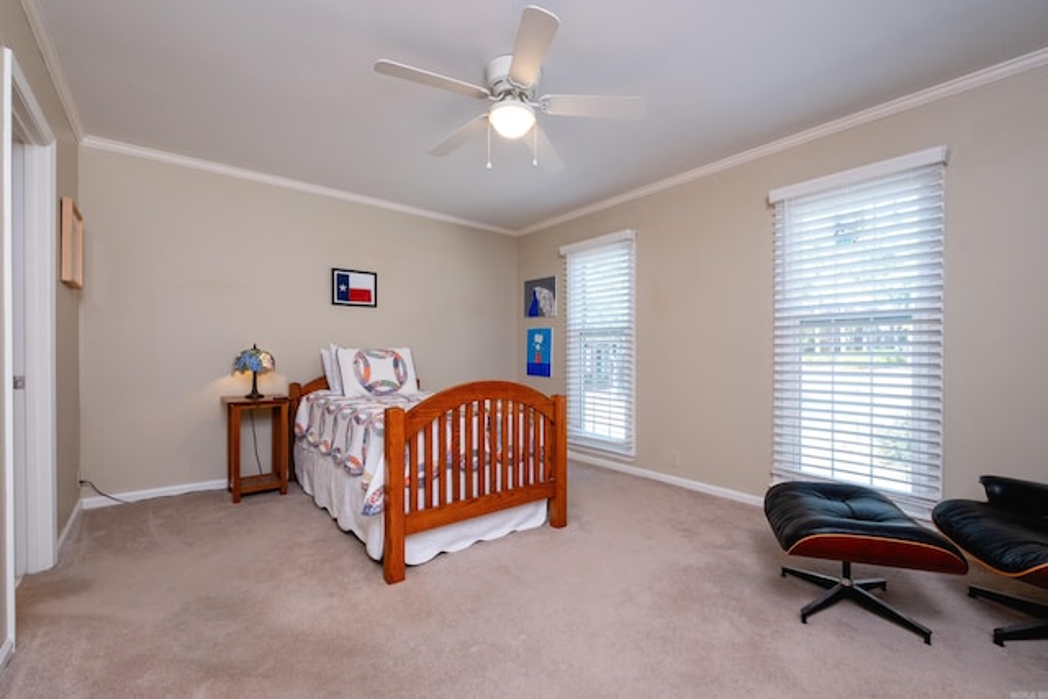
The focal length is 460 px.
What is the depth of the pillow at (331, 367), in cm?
361.3
